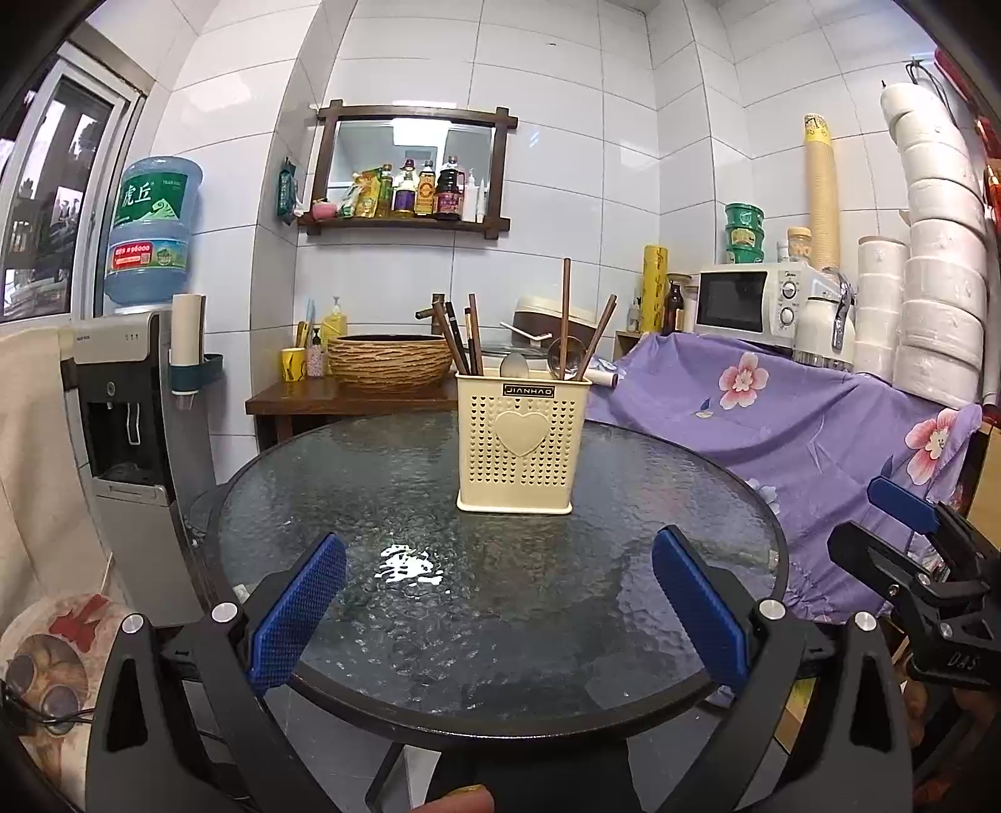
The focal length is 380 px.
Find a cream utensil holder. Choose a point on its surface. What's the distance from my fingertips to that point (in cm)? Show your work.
Where the fingertips would meet: at (499, 520), depth: about 13.1 cm
Cream utensil holder: at (519, 427), depth: about 40.6 cm
Forward = object depth - fingertip depth = 40.6 - 13.1 = 27.5 cm
Right of the fingertips: about 2.1 cm
Down from the fingertips: about -2.8 cm
Total distance = sqrt(forward^2 + right^2 + down^2) = sqrt(27.5^2 + 2.1^2 + (-2.8)^2) = 27.7 cm
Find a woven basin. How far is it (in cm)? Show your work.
Location: (366, 363)
Edges: (390, 334), (390, 390)
Size in the image = 390 - 334 = 56 px
Real size: about 14.9 cm
Distance from the camera = focal length * real size / size in the image = 380 * 14.9 / 56 = 101.1 cm
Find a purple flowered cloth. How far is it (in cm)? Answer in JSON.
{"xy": [807, 436], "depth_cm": 62.8}
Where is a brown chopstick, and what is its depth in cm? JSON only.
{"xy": [610, 309], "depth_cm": 43.4}
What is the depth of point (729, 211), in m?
1.01
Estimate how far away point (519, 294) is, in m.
1.43
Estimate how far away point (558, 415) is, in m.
0.40
